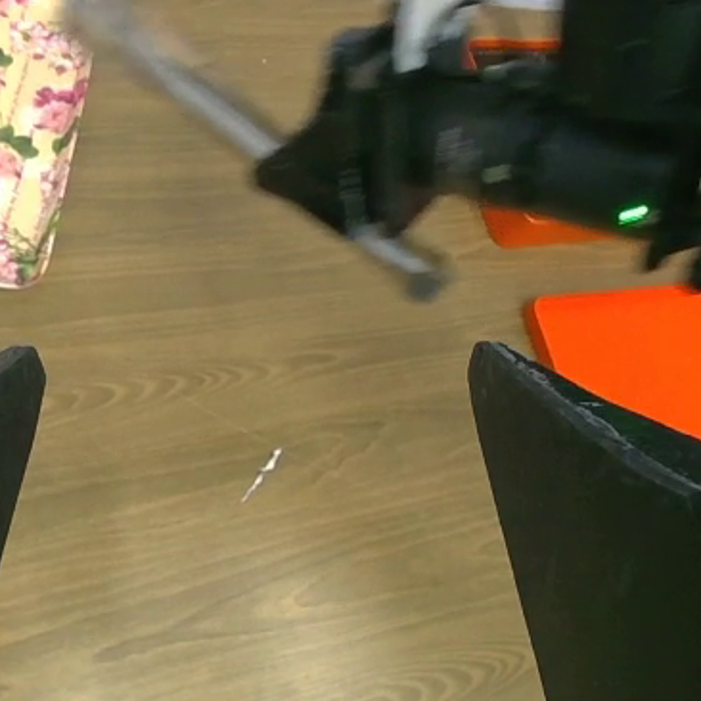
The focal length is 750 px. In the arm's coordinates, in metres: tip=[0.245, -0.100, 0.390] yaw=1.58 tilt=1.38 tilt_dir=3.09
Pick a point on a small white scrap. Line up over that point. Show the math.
Small white scrap: at (261, 474)
Spot straight below the gripper: (83, 572)
Error right in the picture ≈ 0.116 m
Error up in the picture ≈ 0.069 m
Picture right, in the arm's axes = (cos(yaw), sin(yaw)) = (cos(1.58), sin(1.58)) = (-0.009, 1.000)
Picture up, in the arm's axes = (-sin(yaw), cos(yaw)) = (-1.000, -0.009)
Move = error right · picture right + error up · picture up = 0.116 · (-0.009, 1.000) + 0.069 · (-1.000, -0.009) = (-0.070, 0.115) m
Target = tip + move = (0.245, -0.100) + (-0.070, 0.115) = (0.175, 0.015) m
Length of the move = √((-0.070)² + 0.115²) = 0.135 m
Lined up before moving (within 0.02 m)? 0.135 ≥ 0.02, so no
